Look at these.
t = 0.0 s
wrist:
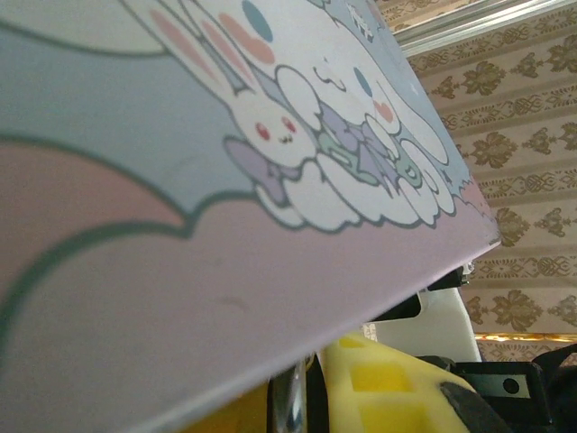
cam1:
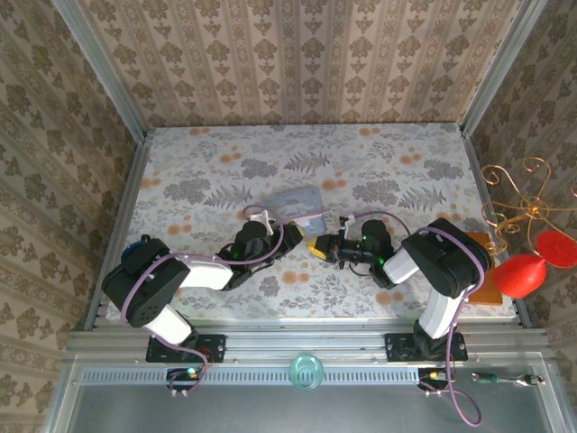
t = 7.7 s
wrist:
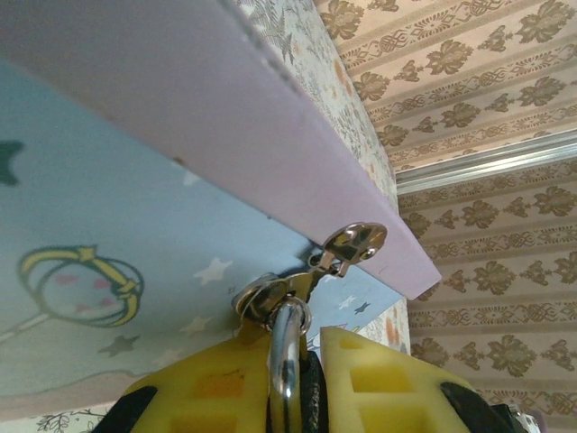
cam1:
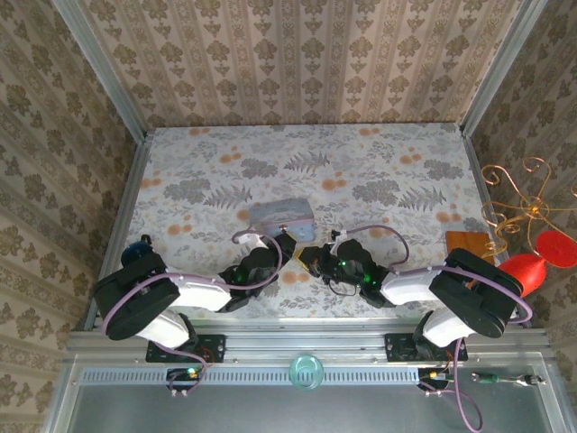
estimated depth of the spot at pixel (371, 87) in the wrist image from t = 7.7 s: 64 centimeters
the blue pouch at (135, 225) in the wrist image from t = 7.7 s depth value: 5 centimeters
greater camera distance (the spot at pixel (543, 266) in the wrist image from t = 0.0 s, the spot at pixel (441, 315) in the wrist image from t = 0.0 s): the spot at pixel (543, 266) in the wrist image from t = 0.0 s
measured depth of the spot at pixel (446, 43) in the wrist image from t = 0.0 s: 69 centimeters
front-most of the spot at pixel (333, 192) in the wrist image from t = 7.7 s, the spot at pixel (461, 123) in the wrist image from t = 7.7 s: the spot at pixel (333, 192) in the wrist image from t = 7.7 s
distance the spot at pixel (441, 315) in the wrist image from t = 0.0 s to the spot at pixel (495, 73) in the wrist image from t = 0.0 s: 64 centimeters
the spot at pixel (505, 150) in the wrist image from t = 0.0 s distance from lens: 62 centimeters
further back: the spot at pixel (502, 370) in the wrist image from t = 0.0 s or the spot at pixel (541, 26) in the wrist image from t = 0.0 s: the spot at pixel (541, 26) in the wrist image from t = 0.0 s
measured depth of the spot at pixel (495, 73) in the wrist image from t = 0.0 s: 64 centimeters
